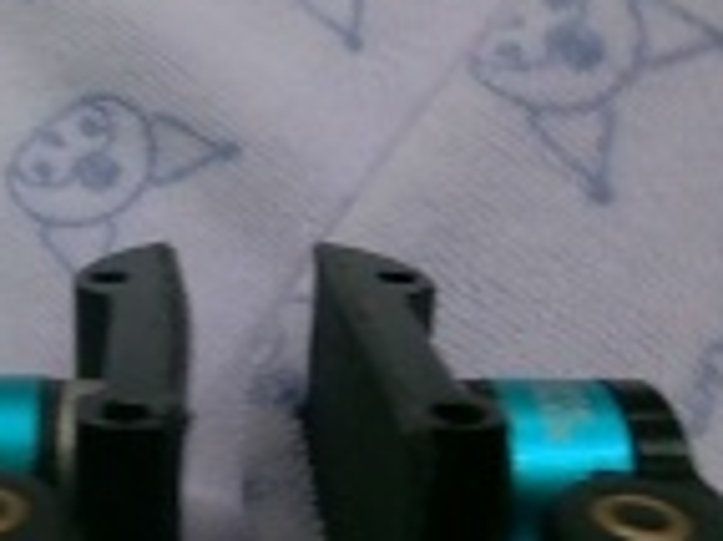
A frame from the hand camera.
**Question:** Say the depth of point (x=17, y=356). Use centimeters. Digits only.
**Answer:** 11.0

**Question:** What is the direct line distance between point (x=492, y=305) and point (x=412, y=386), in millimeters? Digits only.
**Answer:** 40

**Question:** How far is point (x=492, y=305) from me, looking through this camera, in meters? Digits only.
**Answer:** 0.121

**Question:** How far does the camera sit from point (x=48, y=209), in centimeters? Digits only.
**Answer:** 12.7

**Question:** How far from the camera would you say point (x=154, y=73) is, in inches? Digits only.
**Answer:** 5.7

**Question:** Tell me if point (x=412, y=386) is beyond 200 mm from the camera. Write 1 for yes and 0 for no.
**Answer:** 0

